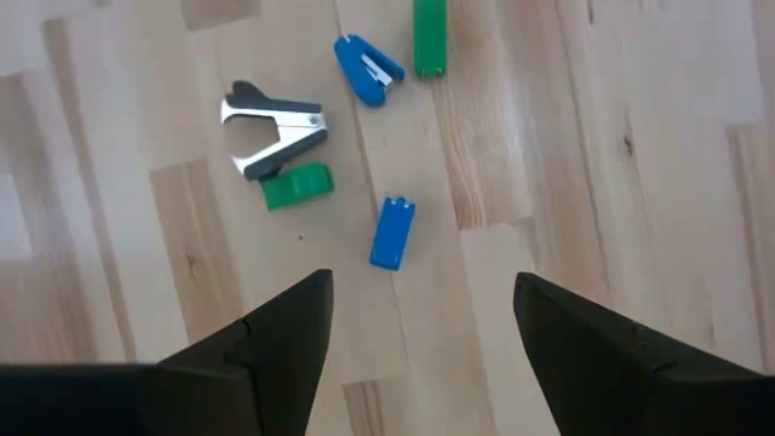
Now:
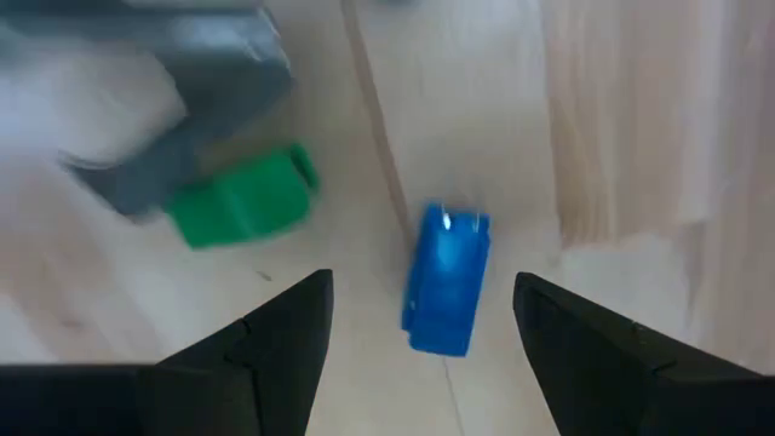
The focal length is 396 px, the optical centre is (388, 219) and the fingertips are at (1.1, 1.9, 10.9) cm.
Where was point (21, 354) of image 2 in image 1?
[160, 284]
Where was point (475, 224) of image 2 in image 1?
[407, 204]
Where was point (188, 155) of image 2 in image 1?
[276, 165]
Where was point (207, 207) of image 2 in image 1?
[281, 185]
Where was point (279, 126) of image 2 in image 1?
[320, 157]
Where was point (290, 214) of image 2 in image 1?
[319, 187]
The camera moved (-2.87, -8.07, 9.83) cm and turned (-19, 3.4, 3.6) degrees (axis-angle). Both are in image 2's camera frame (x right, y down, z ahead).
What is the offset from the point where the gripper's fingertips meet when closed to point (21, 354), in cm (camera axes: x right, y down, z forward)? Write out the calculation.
Match in image 1: (160, 284)
Lens distortion: small
With the camera's turn undone = (160, 284) rotated by (19, -3.4, -3.6) degrees = (129, 167)
Disparity in y = 167 - 354 = -187 px
Pixels from centre = 167 - 219 = -52 px
Depth = (focal length * move down - pixels from centre * move ahead) / disparity = (396 * (-8.07) - (-52) * 9.83) / (-187) = (-3195.72 - (-511.16)) / (-187) = -2684.56 / (-187) = 14.4 cm
Right of the camera ~ -13.5 cm
Down from the camera ~ 5.0 cm
From the fingertips = (right, down, depth) - fingertips = (-13.5, 5.0, 14.4) - (1.1, 1.9, 10.9) = (-14.6, 3.1, 3.5) cm
If I closed now, would that point be between the fingertips? no
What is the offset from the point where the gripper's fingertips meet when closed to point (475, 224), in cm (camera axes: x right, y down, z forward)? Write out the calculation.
Match in image 1: (407, 204)
Lens distortion: small
With the camera's turn undone = (407, 204) rotated by (19, -3.4, -3.6) degrees = (378, 65)
Disparity in y = 65 - 224 = -159 px
Pixels from centre = 65 - 219 = -154 px
Depth = (focal length * move down - pixels from centre * move ahead) / disparity = (396 * (-8.07) - (-154) * 9.83) / (-159) = (-3195.72 - (-1513.82)) / (-159) = -1681.9 / (-159) = 10.6 cm
Right of the camera = (x - centre x) * depth / focal length = (475 - 388) * 10.6 / 396 = 2.3 cm
Down from the camera = (y - centre y) * depth / focal length = (224 - 219) * 10.6 / 396 = 0.1 cm
From the fingertips = (right, down, depth) - fingertips = (2.3, 0.1, 10.6) - (1.1, 1.9, 10.9) = (1.2, -1.8, -0.3) cm
If I closed now, would that point be between the fingertips? maybe
